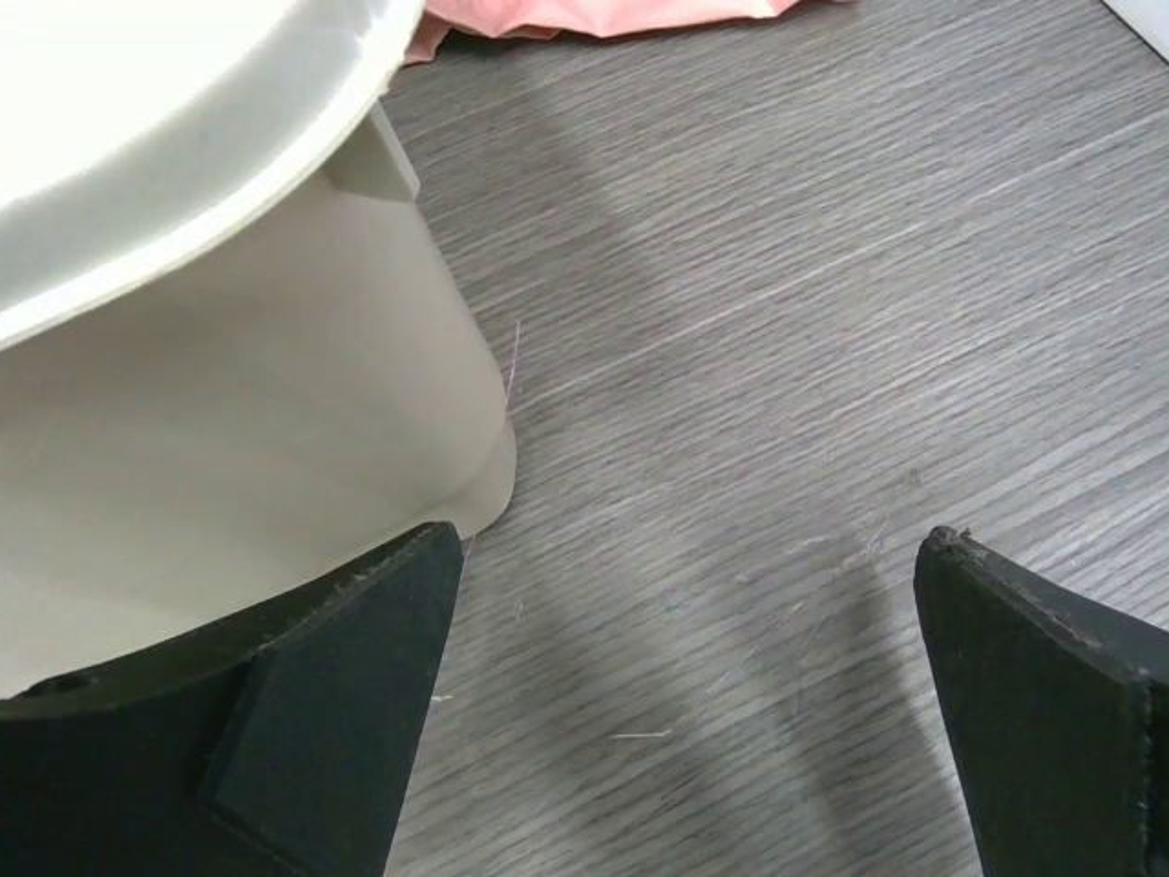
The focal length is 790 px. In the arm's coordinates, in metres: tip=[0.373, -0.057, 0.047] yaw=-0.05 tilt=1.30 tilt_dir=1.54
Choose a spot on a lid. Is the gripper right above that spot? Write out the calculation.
Lid: at (179, 136)
Going straight down, the gripper lands at: (692, 590)
Gap right in the image ≈ -0.027 m
Gap up in the image ≈ -0.002 m
Image right, in the arm's axes = (cos(yaw), sin(yaw)) = (cos(-0.05), sin(-0.05)) = (0.999, -0.050)
Image up, in the arm's axes = (-sin(yaw), cos(yaw)) = (0.050, 0.999)
Move = gap right × image right + gap up × image up = -0.027 × (0.999, -0.050) + (-0.002) × (0.050, 0.999) = (-0.027, -0.001) m
New position = tip + move = (0.373, -0.057) + (-0.027, -0.001) = (0.346, -0.058) m
Length of the move = √((-0.027)² + (-0.001)²) = 0.027 m
Lined up (within 0.02 m)? 0.027 ≥ 0.02, so no
